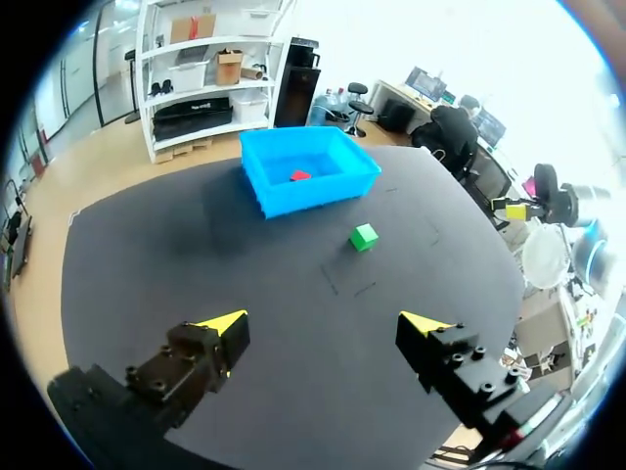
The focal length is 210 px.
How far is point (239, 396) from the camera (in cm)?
16.8
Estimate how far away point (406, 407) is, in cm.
20.1
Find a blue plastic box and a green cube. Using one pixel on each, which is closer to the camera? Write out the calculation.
Blue plastic box: pixel (268, 147), depth ~ 37.4 cm
Green cube: pixel (364, 237), depth ~ 31.5 cm
Depths: 31.5 < 37.4
Closer to the camera: green cube
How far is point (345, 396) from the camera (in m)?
0.202
